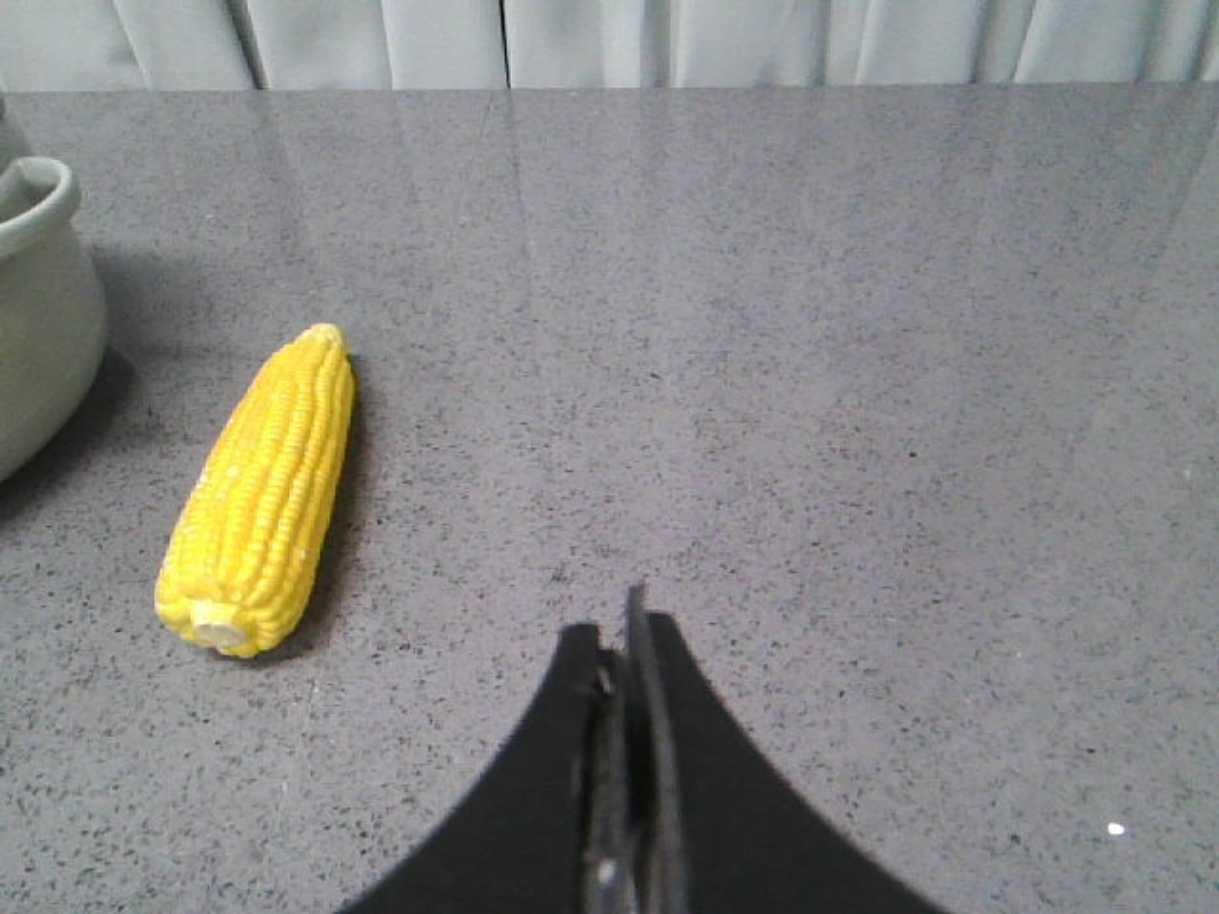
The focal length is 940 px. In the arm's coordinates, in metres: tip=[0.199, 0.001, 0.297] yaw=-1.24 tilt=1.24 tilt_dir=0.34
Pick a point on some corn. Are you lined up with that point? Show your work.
Corn: at (239, 566)
Spot straight below the gripper: below the image
Offset right in the image: about -0.136 m
Offset up in the image: about 0.150 m
Image right, in the arm's axes = (cos(yaw), sin(yaw)) = (cos(-1.24), sin(-1.24)) = (0.325, -0.946)
Image up, in the arm's axes = (-sin(yaw), cos(yaw)) = (0.946, 0.325)
Move = offset right * image right + offset up * image up = -0.136 * (0.325, -0.946) + 0.150 * (0.946, 0.325) = (0.098, 0.177) m
New position = tip + move = (0.199, 0.001) + (0.098, 0.177) = (0.297, 0.178) m
Distance to move = sqrt(0.098^2 + 0.177^2) = 0.202 m
Lined up (within 0.02 m)? 0.202 >= 0.02, so no
